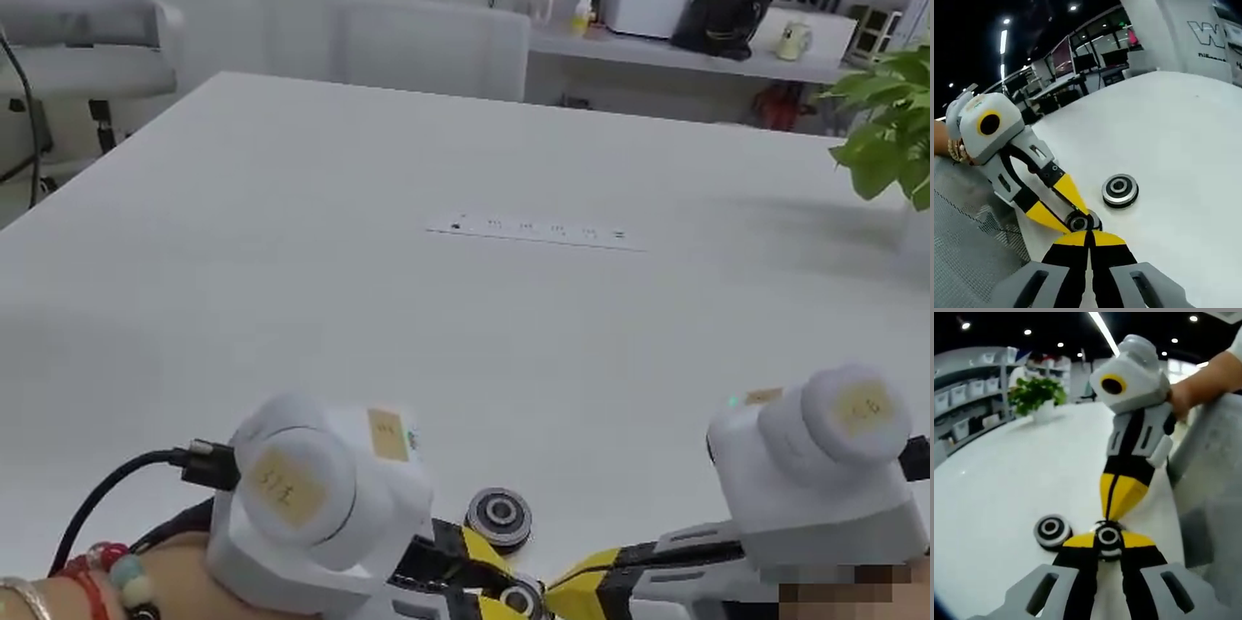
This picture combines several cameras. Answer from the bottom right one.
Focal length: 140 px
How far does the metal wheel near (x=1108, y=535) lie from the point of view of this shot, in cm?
12 centimetres

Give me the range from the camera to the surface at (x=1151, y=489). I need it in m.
0.19 metres

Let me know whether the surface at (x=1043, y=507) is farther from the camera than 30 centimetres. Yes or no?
no

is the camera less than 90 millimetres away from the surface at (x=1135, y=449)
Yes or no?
no

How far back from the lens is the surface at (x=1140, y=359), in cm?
10 centimetres

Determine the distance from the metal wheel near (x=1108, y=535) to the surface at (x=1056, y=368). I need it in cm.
420 centimetres

